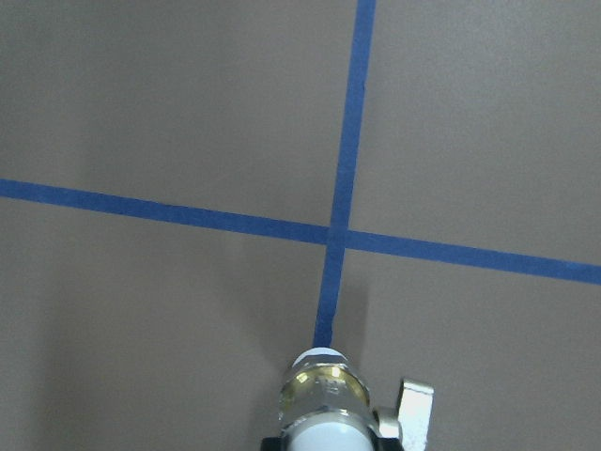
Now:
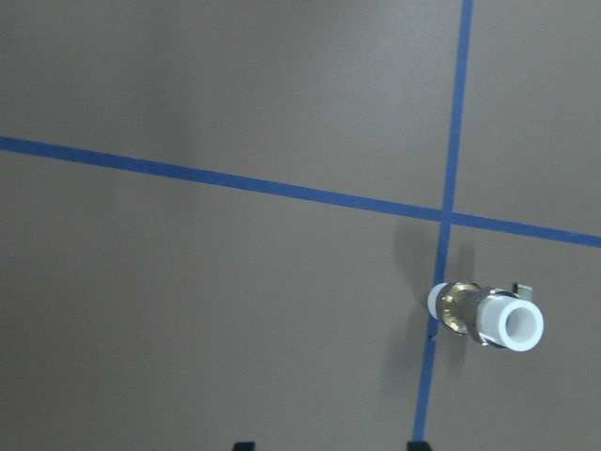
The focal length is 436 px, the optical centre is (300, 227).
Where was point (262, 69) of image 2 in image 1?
[53, 29]
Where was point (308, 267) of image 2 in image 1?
[119, 312]
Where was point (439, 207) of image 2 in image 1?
[327, 222]
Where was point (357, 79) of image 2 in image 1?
[191, 32]
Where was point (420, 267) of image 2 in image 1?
[293, 316]
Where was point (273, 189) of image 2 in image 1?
[68, 199]
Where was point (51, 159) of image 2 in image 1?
out of view
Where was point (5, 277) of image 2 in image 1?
out of view
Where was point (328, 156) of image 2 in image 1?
[147, 149]
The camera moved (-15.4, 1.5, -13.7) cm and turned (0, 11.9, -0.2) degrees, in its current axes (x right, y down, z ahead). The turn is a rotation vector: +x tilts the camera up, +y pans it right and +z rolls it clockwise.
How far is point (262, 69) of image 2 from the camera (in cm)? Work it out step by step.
Same point in image 1: (53, 29)
Lens distortion: small
Corrected for the turn = (53, 29) rotated by (0, -11.9, 0.2) degrees = (-84, -4)
Parallax in x = -84 - 262 = -346 px
Pixels from centre = -84 - 300 = -384 px
Depth = (focal length · move right - pixels from centre · move ahead) / parallax = (436 · (-15.4) - (-384) · (-13.7)) / (-346) = (-6714.4 - 5260.8) / (-346) = -11975.2 / (-346) = 34.6 cm
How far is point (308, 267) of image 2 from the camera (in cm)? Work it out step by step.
Same point in image 1: (119, 312)
Lens distortion: small
Corrected for the turn = (119, 312) rotated by (0, -11.9, 0.2) degrees = (1, 321)
Parallax in x = 1 - 308 = -307 px
Pixels from centre = 1 - 300 = -299 px
Depth = (focal length · move right - pixels from centre · move ahead) / parallax = (436 · (-15.4) - (-299) · (-13.7)) / (-307) = (-6714.4 - 4096.3) / (-307) = -10810.7 / (-307) = 35.2 cm
